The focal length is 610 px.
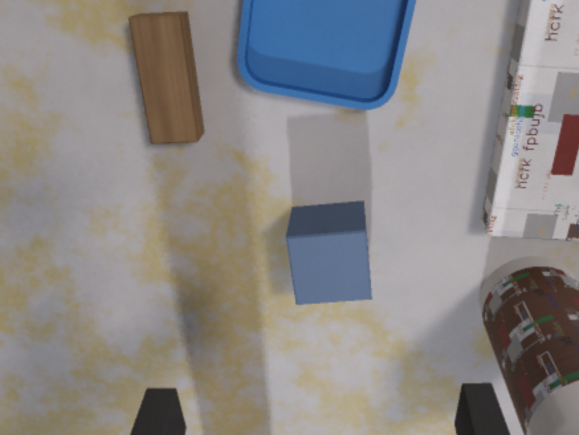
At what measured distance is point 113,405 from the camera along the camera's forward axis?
485 millimetres

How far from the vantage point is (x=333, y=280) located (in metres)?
0.37

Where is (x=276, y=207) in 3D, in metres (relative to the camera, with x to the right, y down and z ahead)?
(-0.009, -0.006, 0.404)

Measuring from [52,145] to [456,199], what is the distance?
0.26m

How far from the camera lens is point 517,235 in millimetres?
375

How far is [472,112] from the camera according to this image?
367 millimetres

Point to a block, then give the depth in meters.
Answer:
(329,252), 0.361 meters

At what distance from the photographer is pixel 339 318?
1.428 ft

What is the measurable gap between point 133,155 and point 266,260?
11.2cm

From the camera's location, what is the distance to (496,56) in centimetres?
35.3

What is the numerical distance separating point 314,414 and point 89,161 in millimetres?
253

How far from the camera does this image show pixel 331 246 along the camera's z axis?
0.36m

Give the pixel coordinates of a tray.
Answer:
(329, 9)

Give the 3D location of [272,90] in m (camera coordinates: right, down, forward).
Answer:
(-0.010, -0.074, 0.359)

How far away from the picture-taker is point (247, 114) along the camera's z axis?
381mm
